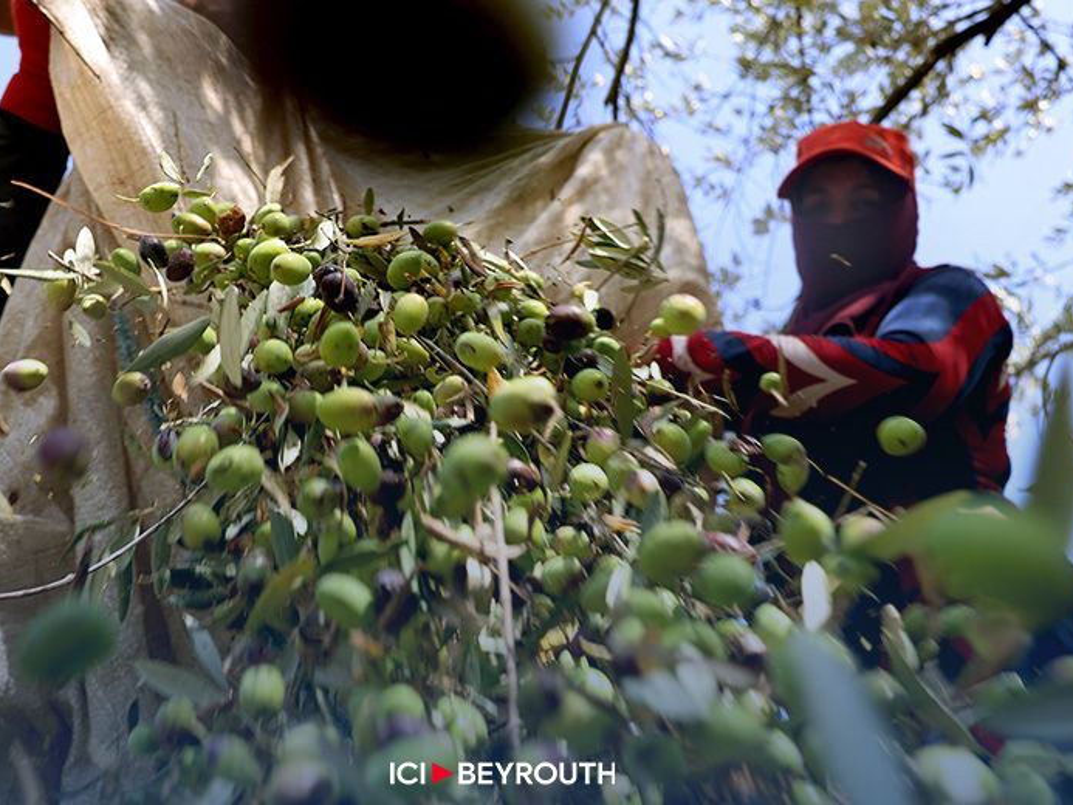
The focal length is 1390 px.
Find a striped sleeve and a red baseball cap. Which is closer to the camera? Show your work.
Striped sleeve: at (870, 366), depth ≈ 157.0 cm
Red baseball cap: at (853, 144), depth ≈ 198.2 cm
Depths: 157.0 < 198.2
Answer: striped sleeve
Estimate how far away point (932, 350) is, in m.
1.62
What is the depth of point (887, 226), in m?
2.00
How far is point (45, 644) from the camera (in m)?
0.73
